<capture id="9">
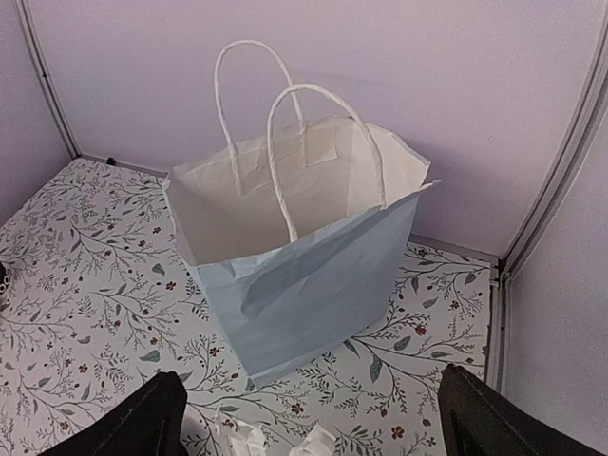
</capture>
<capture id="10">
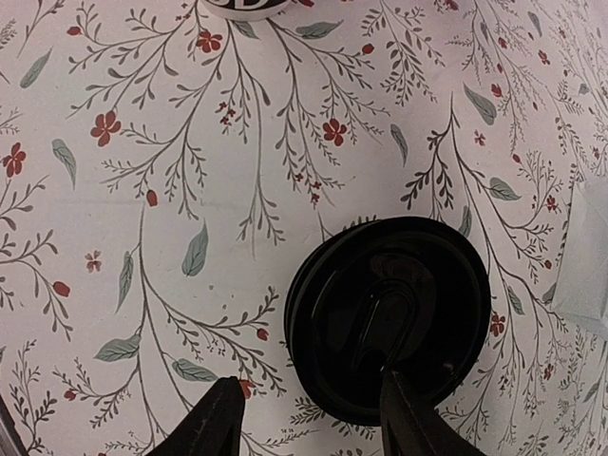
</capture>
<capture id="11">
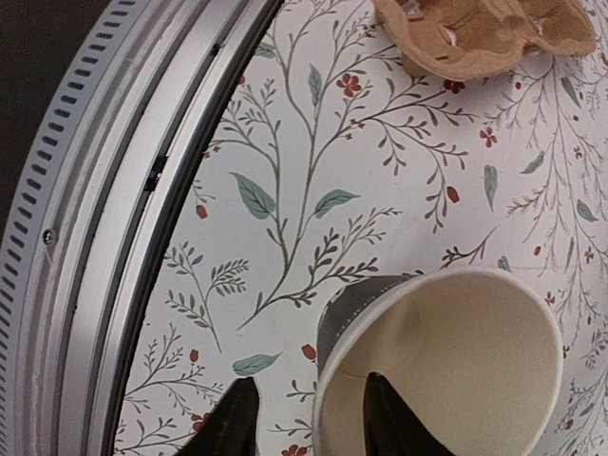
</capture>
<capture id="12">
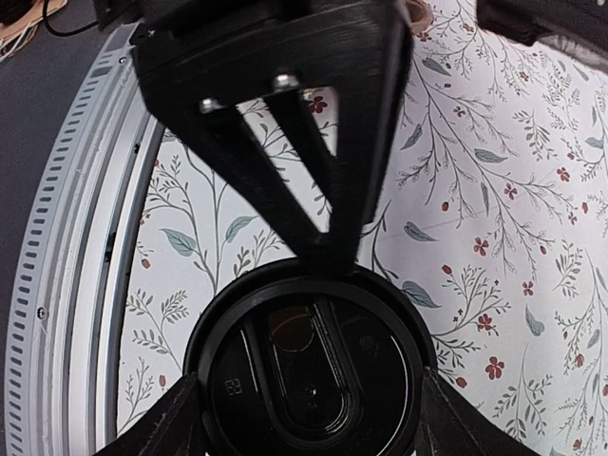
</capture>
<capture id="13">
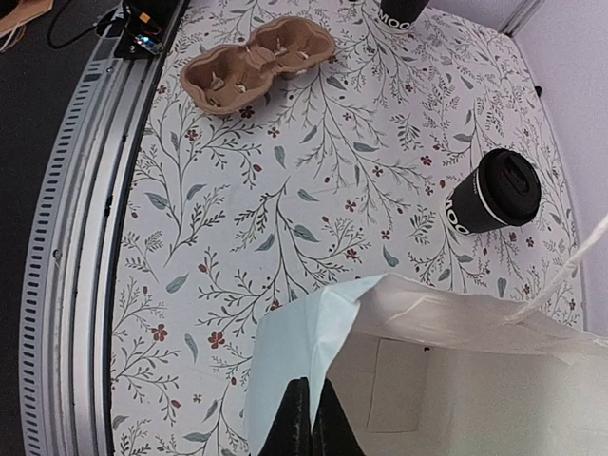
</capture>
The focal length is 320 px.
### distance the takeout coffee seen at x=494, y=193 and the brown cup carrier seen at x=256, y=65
around 31.5 centimetres

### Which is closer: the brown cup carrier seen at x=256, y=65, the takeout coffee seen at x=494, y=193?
the takeout coffee

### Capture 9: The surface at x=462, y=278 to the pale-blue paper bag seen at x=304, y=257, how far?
around 37.1 centimetres

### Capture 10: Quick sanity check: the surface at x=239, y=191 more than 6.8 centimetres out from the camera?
yes

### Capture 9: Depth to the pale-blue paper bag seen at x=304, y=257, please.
around 22.0 centimetres

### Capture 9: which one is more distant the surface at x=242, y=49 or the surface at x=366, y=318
the surface at x=242, y=49

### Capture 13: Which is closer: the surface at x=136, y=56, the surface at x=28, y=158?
the surface at x=28, y=158

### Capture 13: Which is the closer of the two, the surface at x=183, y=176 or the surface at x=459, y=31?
the surface at x=183, y=176

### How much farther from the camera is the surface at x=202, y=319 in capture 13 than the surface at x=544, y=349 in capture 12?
12.7 centimetres

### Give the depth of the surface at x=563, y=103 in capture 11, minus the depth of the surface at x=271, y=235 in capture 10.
4.7 centimetres

